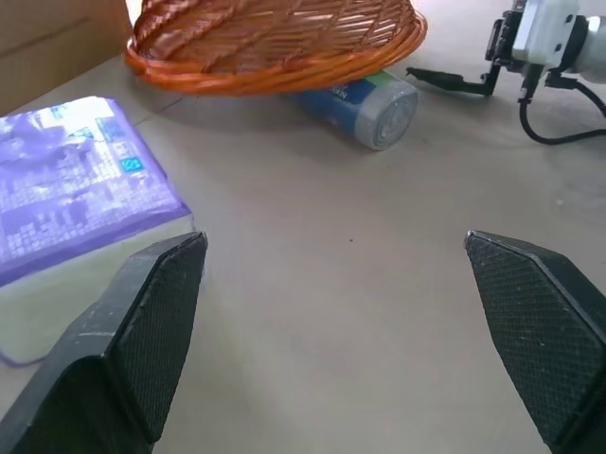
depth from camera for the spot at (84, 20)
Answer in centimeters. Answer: Maybe 32.9 centimeters.
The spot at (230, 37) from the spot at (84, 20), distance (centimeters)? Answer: Somewhere around 15.4 centimeters.
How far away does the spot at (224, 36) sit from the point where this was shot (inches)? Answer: Somewhere near 11.1 inches.
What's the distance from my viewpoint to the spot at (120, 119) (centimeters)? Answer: 19.8 centimeters or so.
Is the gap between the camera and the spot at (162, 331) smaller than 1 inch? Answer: No
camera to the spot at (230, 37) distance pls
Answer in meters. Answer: I'd estimate 0.281 meters.
